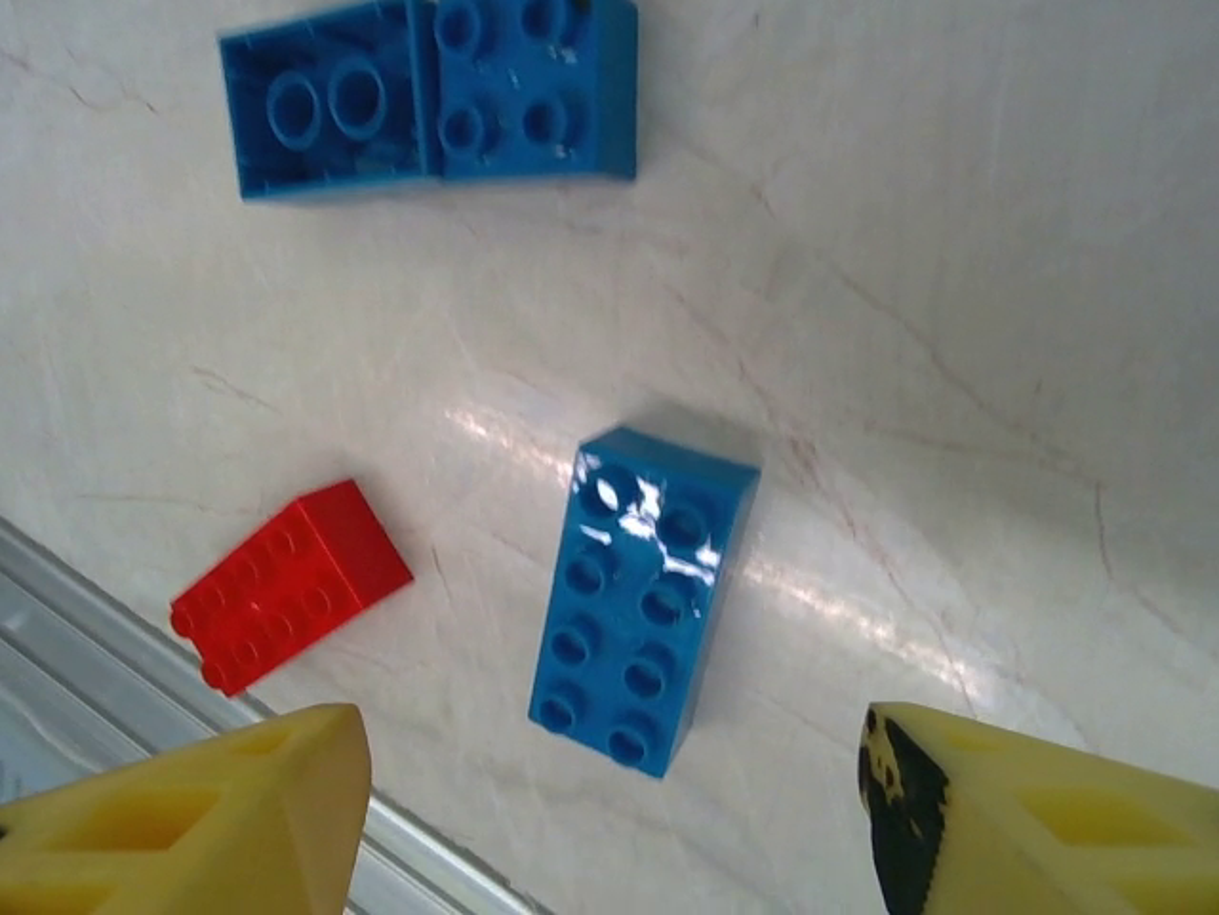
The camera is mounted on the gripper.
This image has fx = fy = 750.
the red lego width estimate	3.0 cm
nearer the camera, the red lego or the blue square brick at (332, 90)	the blue square brick
3D dist the red lego at (319, 563) to the blue square brick at (332, 90)	10.2 cm
